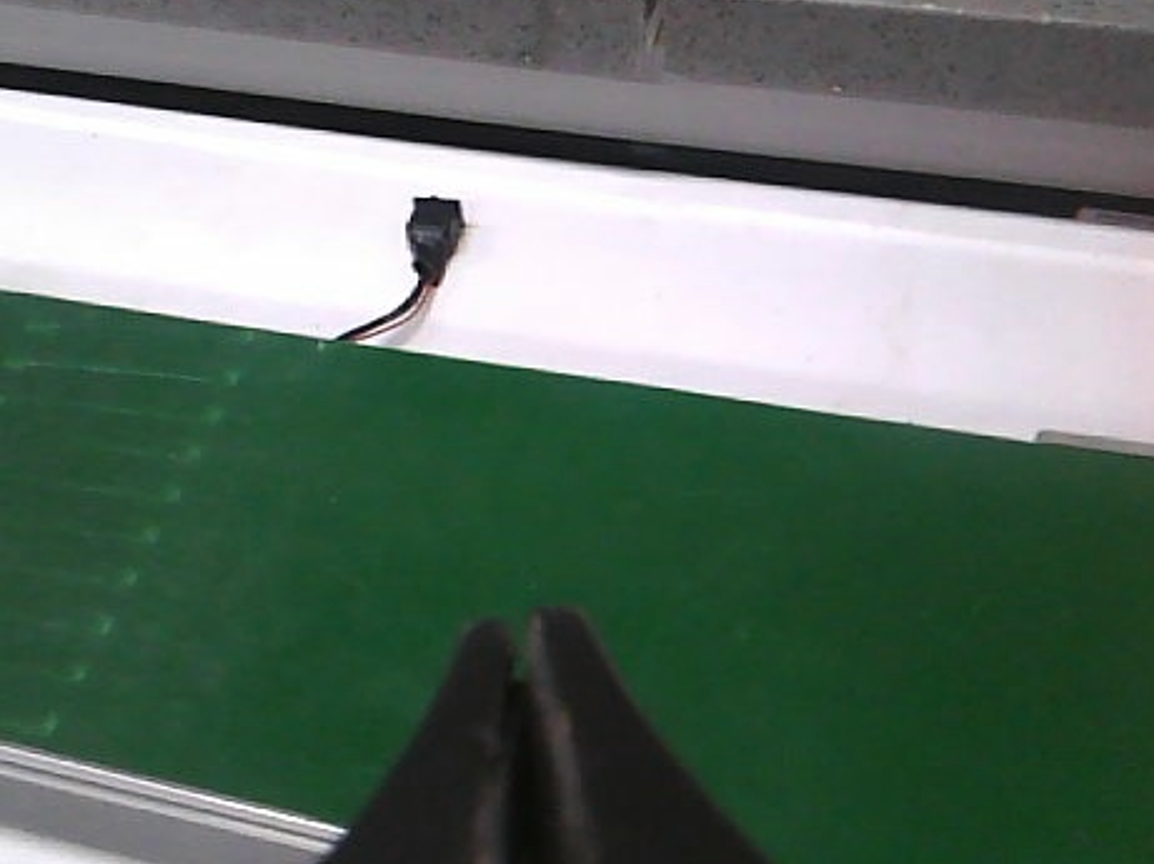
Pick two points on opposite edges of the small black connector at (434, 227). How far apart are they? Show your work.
Physical span ~ 3.4 cm
Opposite edges: (419, 275), (444, 199)
Apparent span = sqrt((444 - 419)**2 + (275 - 199)**2) = 80 px
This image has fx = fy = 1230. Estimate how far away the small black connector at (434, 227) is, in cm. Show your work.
Depth = focal length * physical span / apparent span = 1230 * 3.4 / 80 = 52.3 cm
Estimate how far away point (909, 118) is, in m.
0.490
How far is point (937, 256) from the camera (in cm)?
49.1
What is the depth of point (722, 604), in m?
0.323
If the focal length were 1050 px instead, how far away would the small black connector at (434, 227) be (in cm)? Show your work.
Depth = focal length * physical span / apparent span = 1050 * 3.4 / 80 = 44.6 cm
